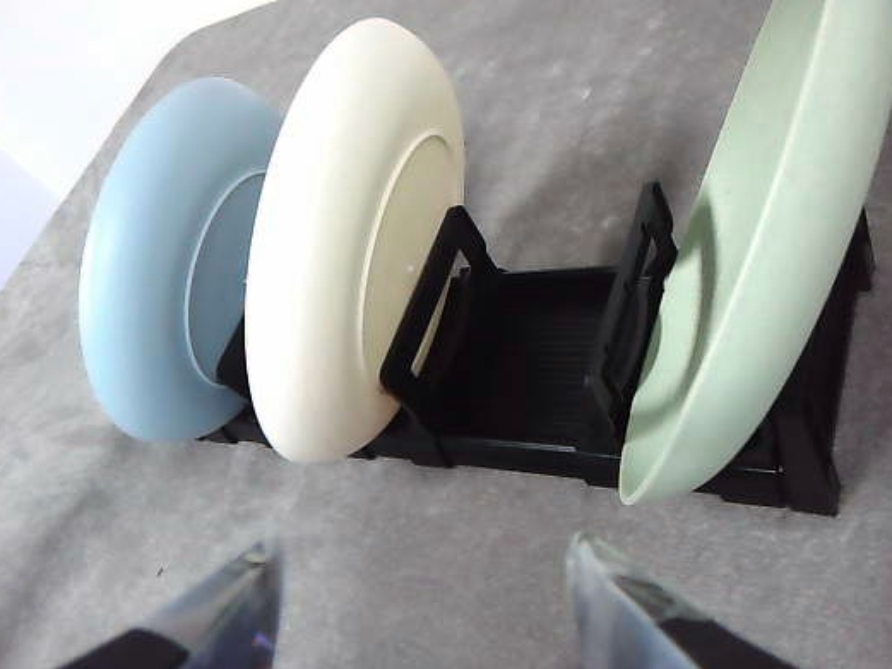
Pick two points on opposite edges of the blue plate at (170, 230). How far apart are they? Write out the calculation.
Real span: about 18.5 cm
Opposite edges: (149, 439), (195, 81)
Apparent span = sqrt((195 - 149)^2 + (439 - 81)^2) = 361 px
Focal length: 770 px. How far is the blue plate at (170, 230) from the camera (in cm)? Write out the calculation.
Depth = focal length * real span / apparent span = 770 * 18.5 / 361 = 39.5 cm
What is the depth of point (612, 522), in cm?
33.9
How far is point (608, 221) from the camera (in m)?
0.433
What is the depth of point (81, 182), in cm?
91.0
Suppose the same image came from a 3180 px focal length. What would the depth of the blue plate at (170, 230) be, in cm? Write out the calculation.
Depth = focal length * real span / apparent span = 3180 * 18.5 / 361 = 163.0 cm
